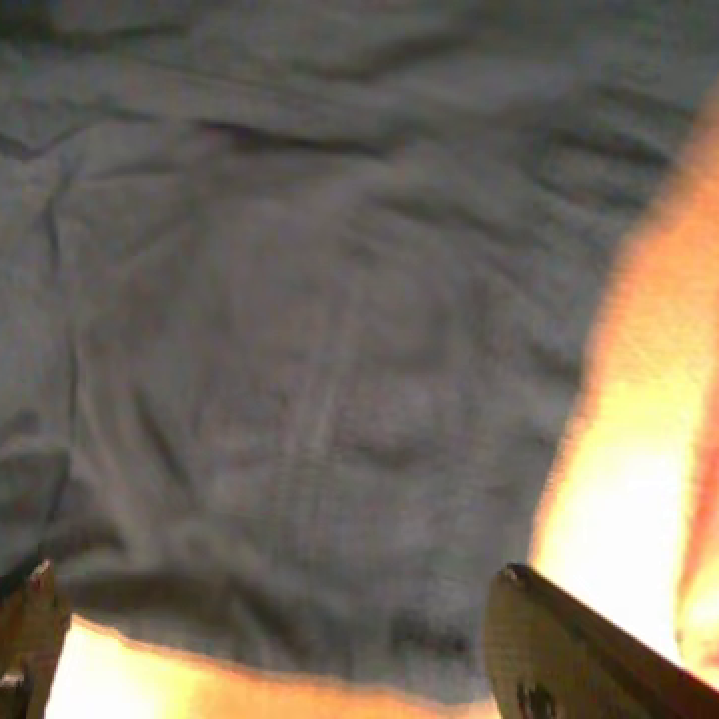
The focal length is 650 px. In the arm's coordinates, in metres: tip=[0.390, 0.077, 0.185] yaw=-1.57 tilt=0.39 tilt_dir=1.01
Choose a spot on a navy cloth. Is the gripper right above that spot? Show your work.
Navy cloth: pixel (172, 250)
Where the gripper would land: (425, 341)
Offset right in the image ≈ -0.119 m
Offset up in the image ≈ 0.036 m
Image right, in the arm's axes = (cos(yaw), sin(yaw)) = (cos(-1.57), sin(-1.57)) = (0.001, -1.000)
Image up, in the arm's axes = (-sin(yaw), cos(yaw)) = (1.000, 0.001)
Move = offset right × image right + offset up × image up = -0.119 × (0.001, -1.000) + 0.036 × (1.000, 0.001) = (0.036, 0.119) m
Goal = tip + move = (0.390, 0.077) + (0.036, 0.119) = (0.426, 0.196) m
Distance to move = √(0.036² + 0.119²) = 0.124 m
Lined up (within 0.02 m)? 0.124 ≥ 0.02, so no
